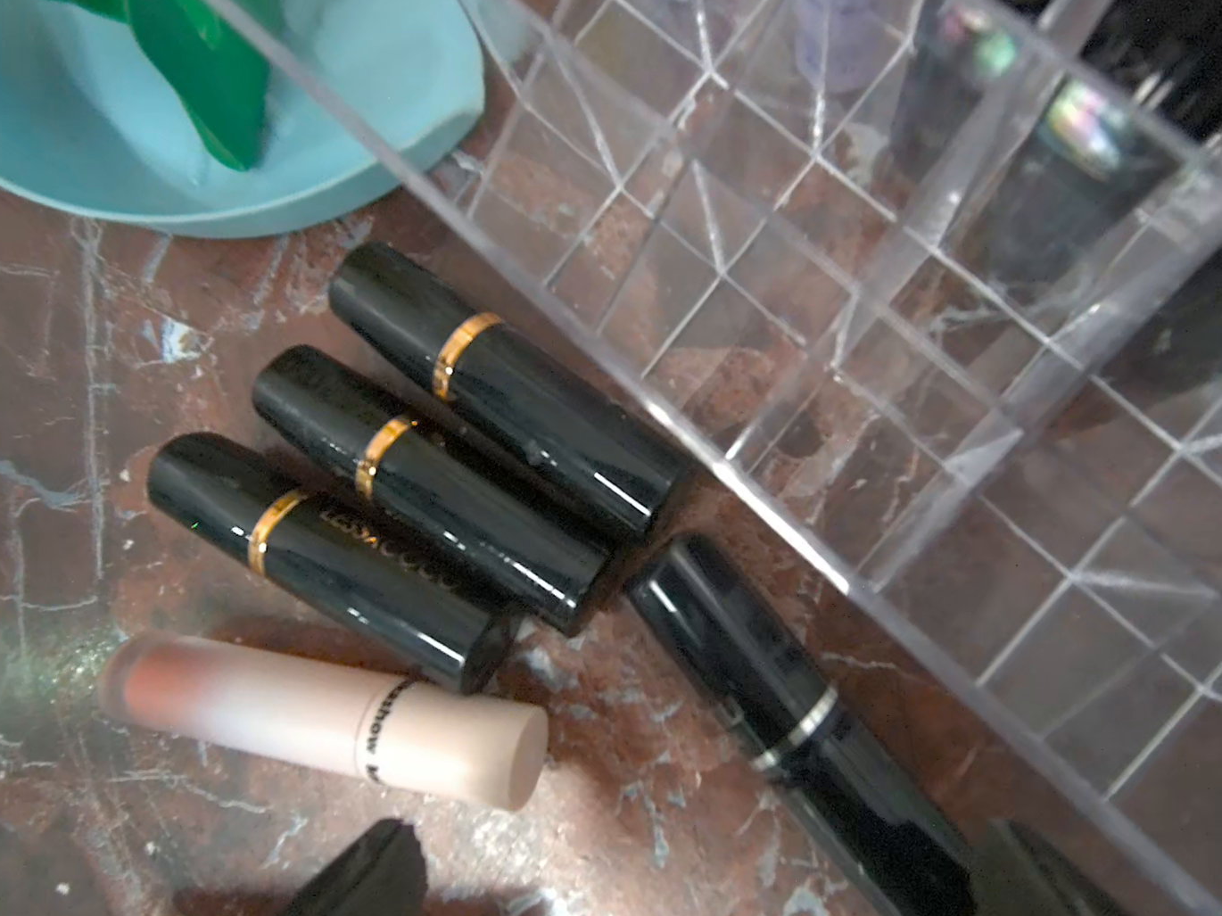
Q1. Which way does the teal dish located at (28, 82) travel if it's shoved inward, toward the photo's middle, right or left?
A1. Right

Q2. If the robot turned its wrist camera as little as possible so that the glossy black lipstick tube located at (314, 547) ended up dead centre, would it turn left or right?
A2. Left

